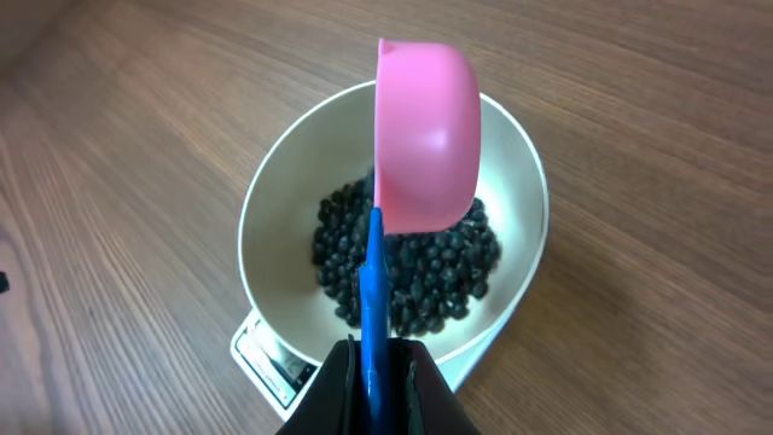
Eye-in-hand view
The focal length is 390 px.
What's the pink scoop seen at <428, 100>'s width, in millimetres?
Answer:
I'd put it at 35 mm.
